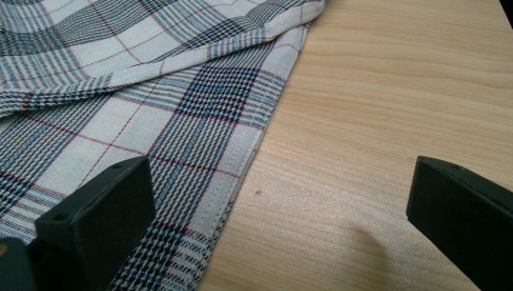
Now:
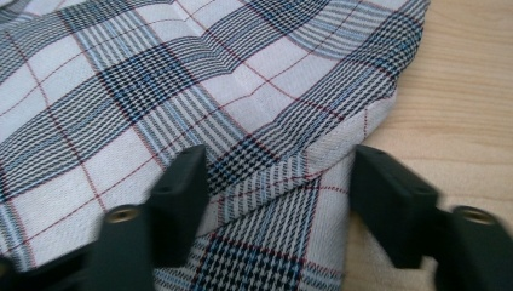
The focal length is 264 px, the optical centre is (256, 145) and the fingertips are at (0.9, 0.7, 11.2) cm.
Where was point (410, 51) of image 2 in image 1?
out of view
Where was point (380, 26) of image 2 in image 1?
out of view
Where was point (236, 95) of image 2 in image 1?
[221, 2]
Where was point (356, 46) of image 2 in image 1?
out of view
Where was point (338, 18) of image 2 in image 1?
out of view
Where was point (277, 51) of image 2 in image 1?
out of view
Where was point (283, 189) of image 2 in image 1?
[249, 42]
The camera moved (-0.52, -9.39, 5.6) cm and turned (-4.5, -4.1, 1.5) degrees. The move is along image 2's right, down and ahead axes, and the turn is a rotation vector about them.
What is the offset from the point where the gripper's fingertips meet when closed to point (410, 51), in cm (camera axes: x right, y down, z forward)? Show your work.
In image 1: out of view, so can't triangulate
Depth by eye ≈ 12.3 cm
Right of the camera = (x - centre x) · depth / focal length = (410 - 256) · 12.3 / 264 = 7.2 cm
Down from the camera = (y - centre y) · depth / focal length = (51 - 145) · 12.3 / 264 = -4.4 cm
Offset = (right, down, depth) - fingertips = (7.2, -4.4, 12.3) - (0.9, 0.7, 11.2) = (6.3, -5.1, 1.1) cm
Between the fingers? no
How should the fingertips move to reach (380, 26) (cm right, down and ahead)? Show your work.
In image 1: out of view, so can't triangulate
Depth by eye ≈ 13.0 cm
Right of the camera = (x - centre x) · depth / focal length = (380 - 256) · 13.0 / 264 = 6.1 cm
Down from the camera = (y - centre y) · depth / focal length = (26 - 145) · 13.0 / 264 = -5.9 cm
Offset = (right, down, depth) - fingertips = (6.1, -5.9, 13.0) - (0.9, 0.7, 11.2) = (5.2, -6.6, 1.8) cm
Between the fingers? no
